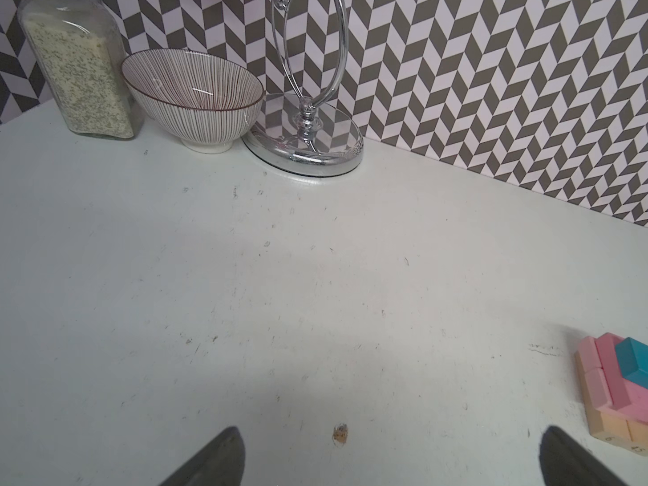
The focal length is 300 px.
### which one is more distant point (326, 262) or point (548, 197)
(A) point (548, 197)
(B) point (326, 262)
A

### Which of these is closer to the viewer: point (186, 430) or point (155, 21)?
(A) point (155, 21)
(B) point (186, 430)
B

### the depth at point (313, 270)?
(A) 7 centimeters
(B) 14 centimeters
(C) 4 centimeters
(D) 27 centimeters
D

### I want to know how far point (420, 286) is from the camera.
(A) 99 centimeters
(B) 27 centimeters
(C) 52 centimeters
B

### i need the depth for point (454, 442)
(A) 18 centimeters
(B) 32 centimeters
A

